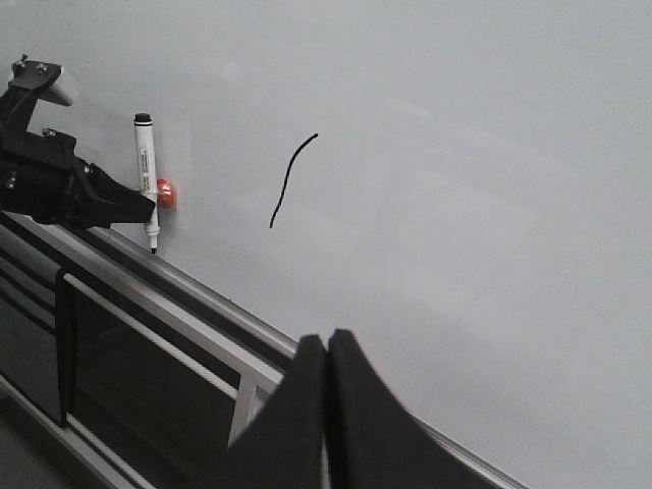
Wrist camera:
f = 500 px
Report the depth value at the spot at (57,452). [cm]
119.5 cm
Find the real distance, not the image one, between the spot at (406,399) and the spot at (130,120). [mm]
363 mm
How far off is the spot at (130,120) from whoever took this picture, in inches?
19.2 in
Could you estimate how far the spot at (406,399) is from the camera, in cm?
41.3 cm
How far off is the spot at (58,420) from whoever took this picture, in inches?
30.7 in
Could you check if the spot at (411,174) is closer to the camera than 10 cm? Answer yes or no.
no
